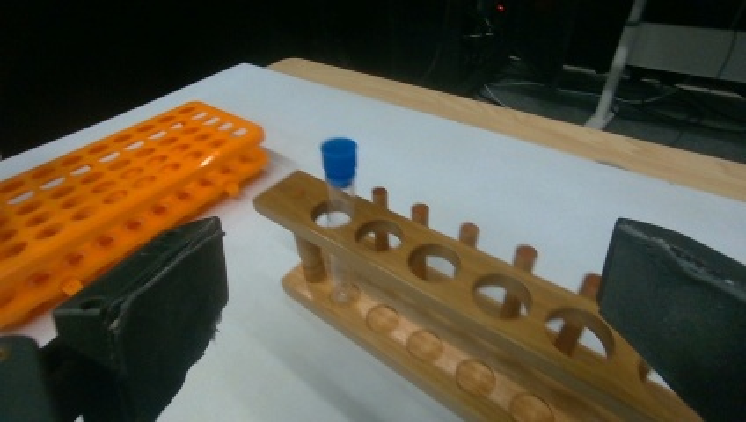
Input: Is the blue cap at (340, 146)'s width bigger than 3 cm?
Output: No.
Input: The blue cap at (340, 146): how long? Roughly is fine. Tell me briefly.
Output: It measures roughly 2 cm.
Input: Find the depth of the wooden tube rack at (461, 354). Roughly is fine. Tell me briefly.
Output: The depth is 21 cm.
